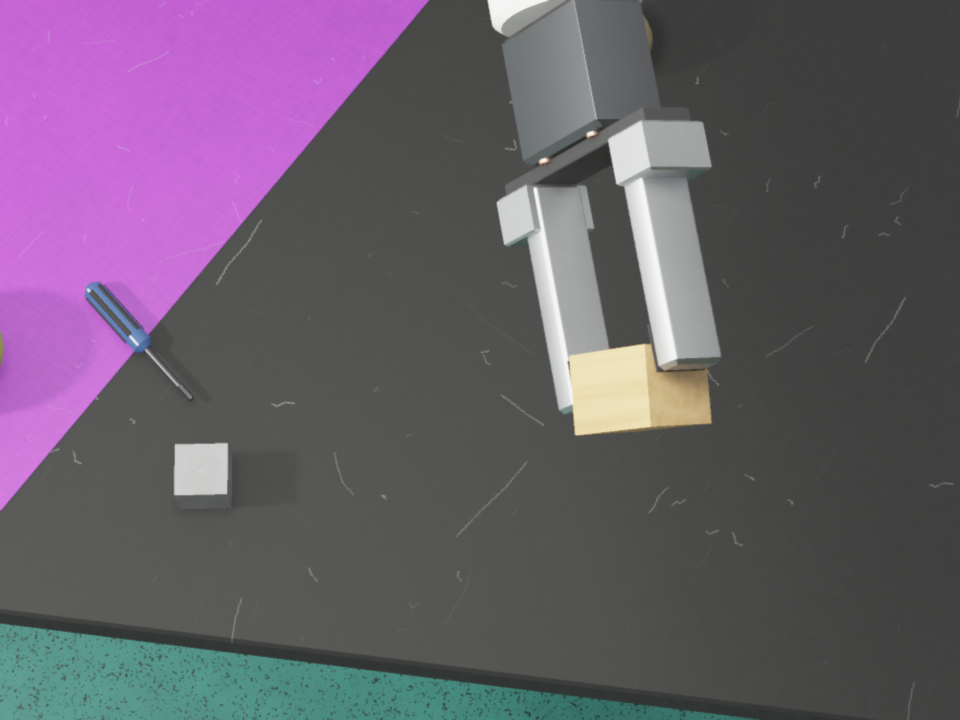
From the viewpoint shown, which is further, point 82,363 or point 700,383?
point 82,363

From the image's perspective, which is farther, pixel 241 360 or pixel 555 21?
pixel 241 360

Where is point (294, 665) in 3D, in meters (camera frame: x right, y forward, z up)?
(-0.151, 2.360, -0.249)

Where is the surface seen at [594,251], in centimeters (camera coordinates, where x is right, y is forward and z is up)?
(6.2, 156.2, 5.9)

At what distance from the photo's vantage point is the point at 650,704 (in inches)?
59.33

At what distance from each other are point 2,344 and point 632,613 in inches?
14.06

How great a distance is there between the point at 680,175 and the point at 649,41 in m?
0.444

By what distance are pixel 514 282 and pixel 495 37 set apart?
145 mm

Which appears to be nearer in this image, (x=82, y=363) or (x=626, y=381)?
(x=626, y=381)

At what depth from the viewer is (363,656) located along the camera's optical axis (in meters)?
1.492

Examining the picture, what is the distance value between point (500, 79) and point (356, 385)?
0.633 feet

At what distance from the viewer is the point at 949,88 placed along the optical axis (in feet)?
5.220

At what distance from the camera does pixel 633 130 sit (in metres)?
1.126

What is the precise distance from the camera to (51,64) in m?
1.597

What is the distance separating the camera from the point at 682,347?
1.117 m

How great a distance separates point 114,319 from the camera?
1537 millimetres

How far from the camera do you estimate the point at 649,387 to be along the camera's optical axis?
3.689 feet
